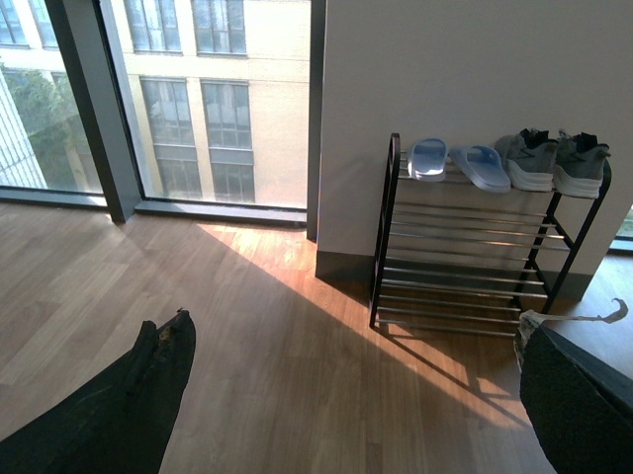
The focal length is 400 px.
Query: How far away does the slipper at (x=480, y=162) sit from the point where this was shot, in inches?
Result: 36.6in.
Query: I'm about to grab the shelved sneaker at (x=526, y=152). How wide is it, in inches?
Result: 5.0in.
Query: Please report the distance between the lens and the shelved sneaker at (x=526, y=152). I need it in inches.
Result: 34.7in.
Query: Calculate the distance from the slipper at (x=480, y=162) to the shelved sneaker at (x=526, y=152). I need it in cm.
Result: 9.9cm.
